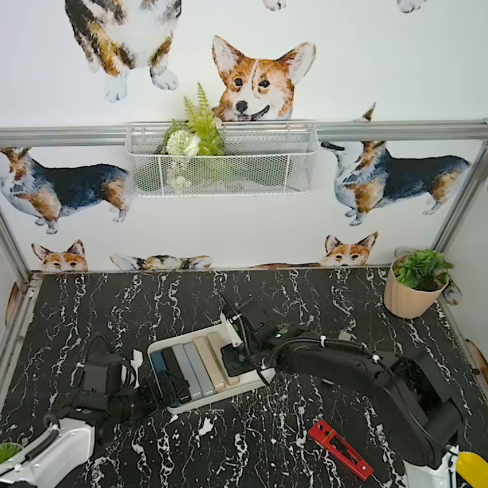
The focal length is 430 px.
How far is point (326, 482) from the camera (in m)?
0.86
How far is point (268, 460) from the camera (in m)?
0.89
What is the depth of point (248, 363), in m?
0.81
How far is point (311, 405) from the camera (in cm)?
96.9
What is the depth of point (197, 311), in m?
1.15
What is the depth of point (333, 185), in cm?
108.3
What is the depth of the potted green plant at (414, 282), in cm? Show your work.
Actual size ~ 13.4 cm
Endpoints: (390, 267), (438, 297)
Size in the image = sqrt((438 - 390)**2 + (297 - 267)**2) = 57 px
Depth = focal length * actual size / size in the image = 430 * 13.4 / 57 = 101.1 cm
